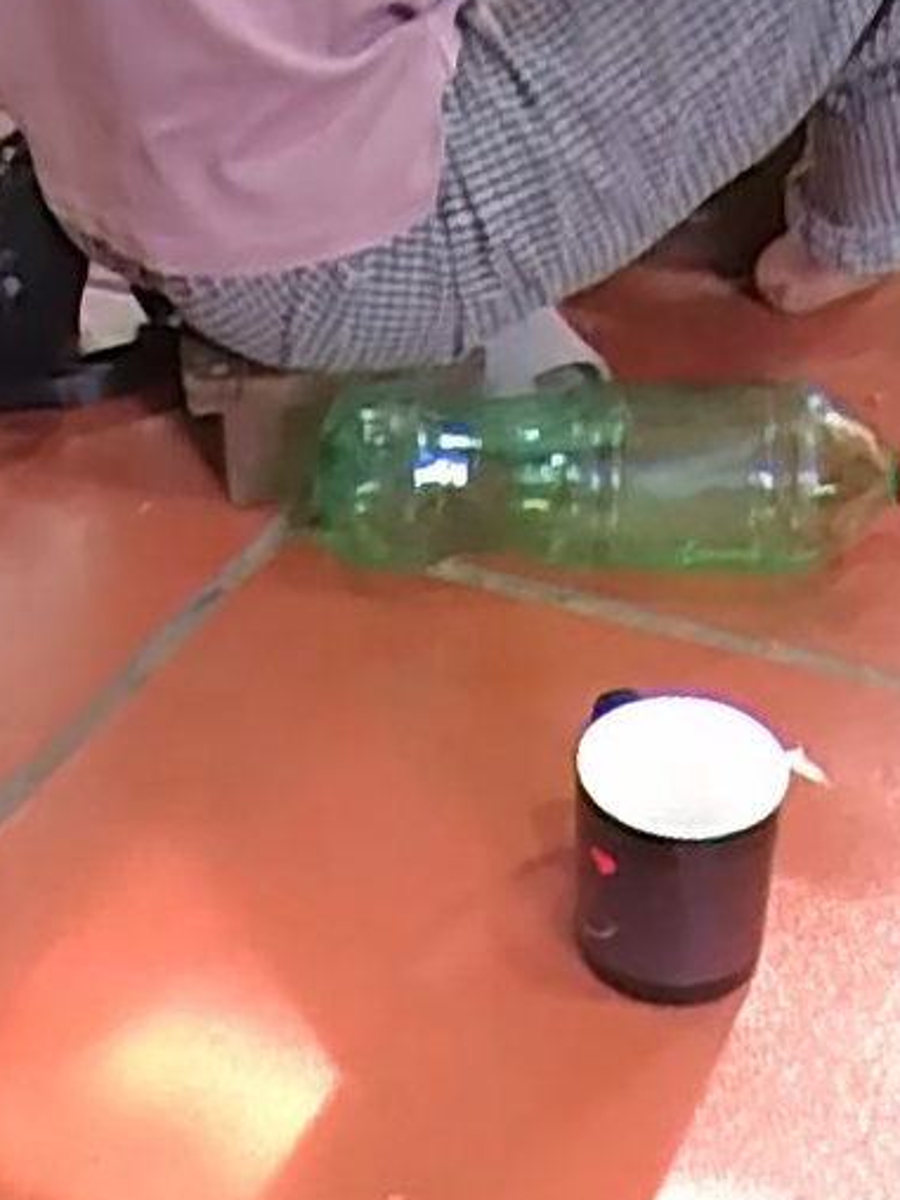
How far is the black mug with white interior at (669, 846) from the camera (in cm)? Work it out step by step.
Edge pixels: (681, 693), (681, 1005)
True size ≈ 12.3 cm
Size in pixels = 1005 - 693 = 312 px
Focal length ≈ 1640 px
Distance = focal length * true size / size in pixels = 1640 * 12.3 / 312 = 64.7 cm
